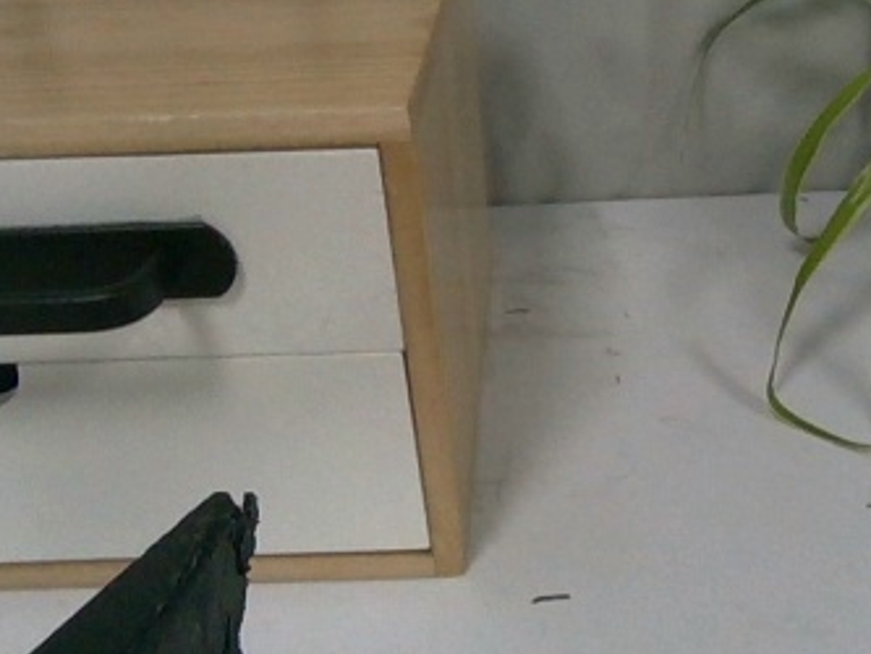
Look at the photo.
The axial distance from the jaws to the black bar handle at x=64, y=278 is 8.0 in.
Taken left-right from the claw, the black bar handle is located 6.3 in to the left.
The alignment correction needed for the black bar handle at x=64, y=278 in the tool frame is 6.3 in to the left and 3.8 in down.
